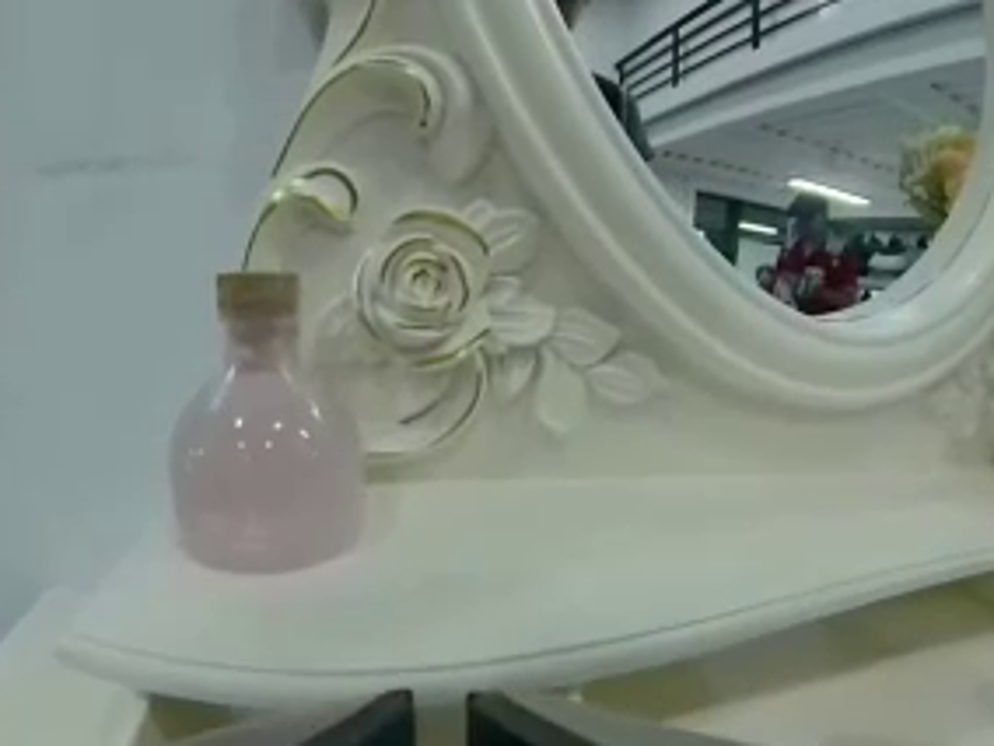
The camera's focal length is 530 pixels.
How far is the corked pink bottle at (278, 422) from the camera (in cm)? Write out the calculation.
Real span ≈ 6.6 cm
Opposite edges: (176, 422), (355, 422)
Apparent span = 355 - 176 = 179 px
Depth = focal length × real span / apparent span = 530 × 6.6 / 179 = 19.5 cm
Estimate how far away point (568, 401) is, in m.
0.264
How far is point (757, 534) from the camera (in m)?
0.223
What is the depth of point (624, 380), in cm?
26.5
